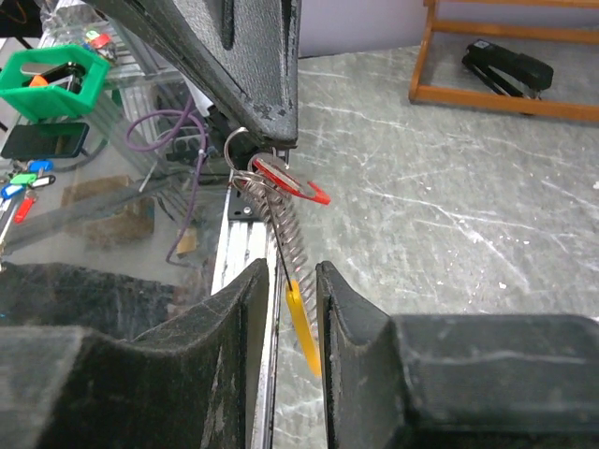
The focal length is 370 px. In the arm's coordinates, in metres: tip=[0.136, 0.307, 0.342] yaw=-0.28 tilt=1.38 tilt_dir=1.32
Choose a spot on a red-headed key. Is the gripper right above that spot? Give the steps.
Red-headed key: at (290, 182)
Going straight down, the gripper lands at: (346, 367)
Gap right in the image ≈ 0.000 m
Gap up in the image ≈ 0.025 m
Image right, in the arm's axes = (cos(yaw), sin(yaw)) = (cos(-0.28), sin(-0.28)) = (0.961, -0.276)
Image up, in the arm's axes = (-sin(yaw), cos(yaw)) = (0.276, 0.961)
Move = gap right · image right + gap up · image up = 0.000 · (0.961, -0.276) + 0.025 · (0.276, 0.961) = (0.007, 0.024) m
Target = tip + move = (0.136, 0.307) + (0.007, 0.024) = (0.143, 0.331) m
Length of the move = √(0.007² + 0.024²) = 0.025 m
Lined up (within 0.02 m)? 0.025 ≥ 0.02, so no
